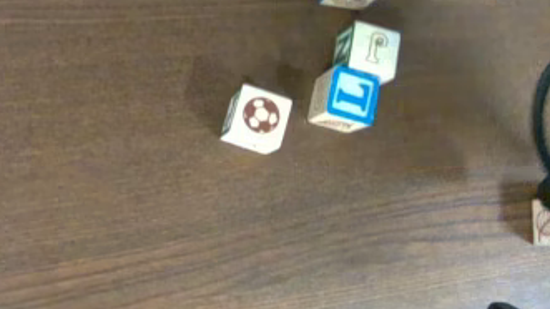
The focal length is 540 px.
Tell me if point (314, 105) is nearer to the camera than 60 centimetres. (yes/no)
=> Yes
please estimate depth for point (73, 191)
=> From the viewpoint of this photo, point (73, 191) is 30.0 centimetres away.
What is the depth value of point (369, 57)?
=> Looking through the camera, point (369, 57) is about 33.1 centimetres away.
